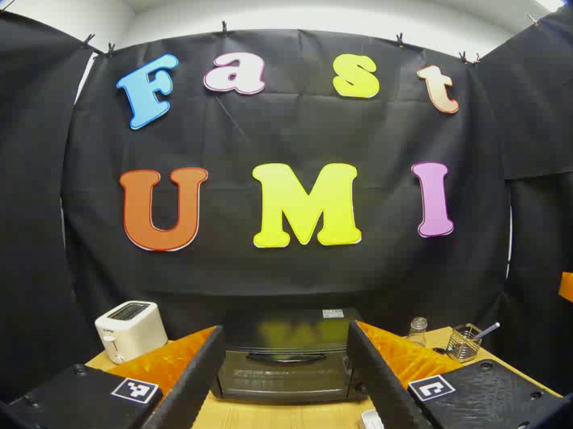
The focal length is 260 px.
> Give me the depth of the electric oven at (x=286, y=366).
38.0 cm
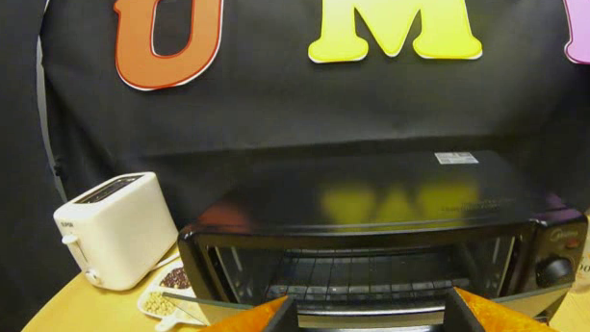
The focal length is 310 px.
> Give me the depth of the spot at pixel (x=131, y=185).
47.6 cm
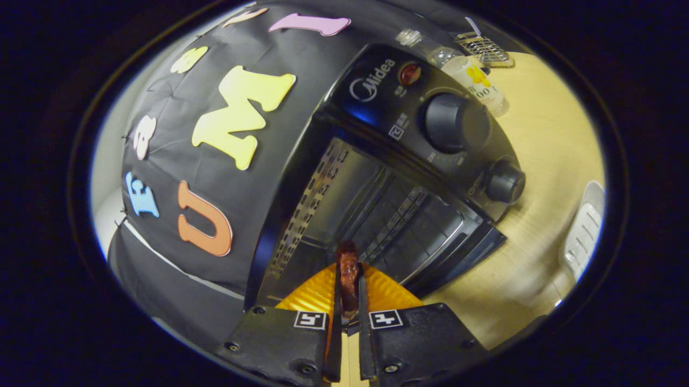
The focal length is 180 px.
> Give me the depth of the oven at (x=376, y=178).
48.5 cm
